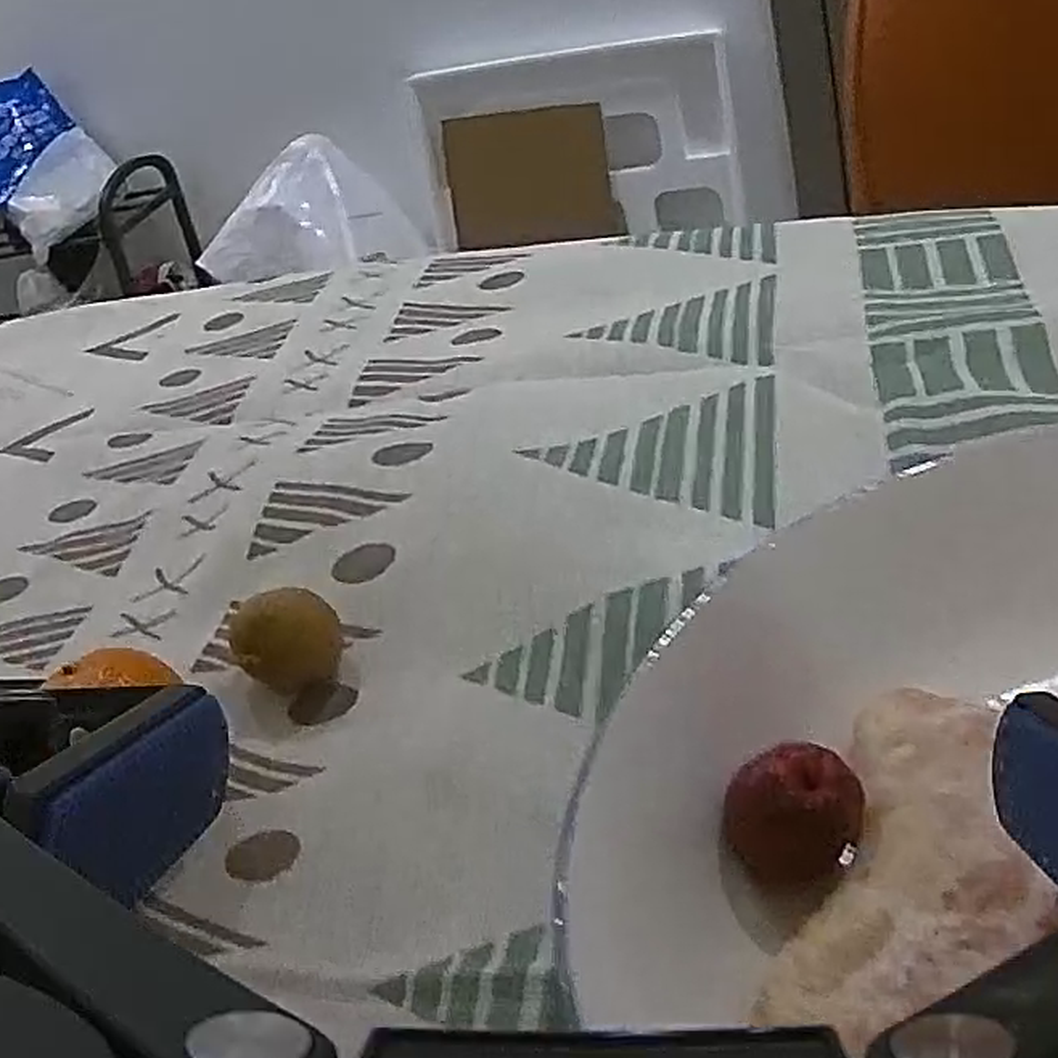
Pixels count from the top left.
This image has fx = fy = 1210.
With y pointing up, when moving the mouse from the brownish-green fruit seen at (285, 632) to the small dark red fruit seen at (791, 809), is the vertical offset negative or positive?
Negative

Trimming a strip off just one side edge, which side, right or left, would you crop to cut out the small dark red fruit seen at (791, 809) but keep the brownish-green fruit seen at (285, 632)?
Right

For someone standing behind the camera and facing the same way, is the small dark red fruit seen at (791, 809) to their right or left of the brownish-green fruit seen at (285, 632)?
Right

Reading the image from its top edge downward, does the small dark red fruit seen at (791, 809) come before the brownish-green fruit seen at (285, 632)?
No

